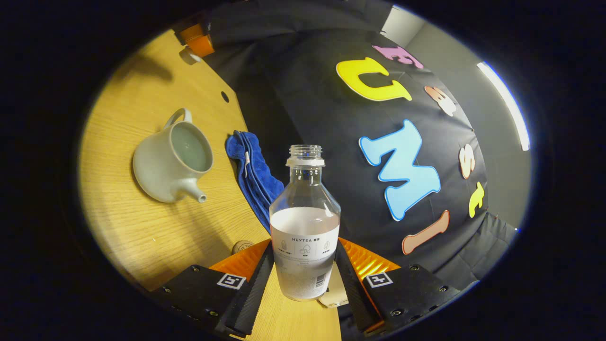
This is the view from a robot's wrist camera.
the surface at (285, 154) or the surface at (294, 256) in front: The surface at (294, 256)
the surface at (366, 68) depth from viewpoint: 18.5 in
the surface at (304, 108) camera distance: 18.6 in
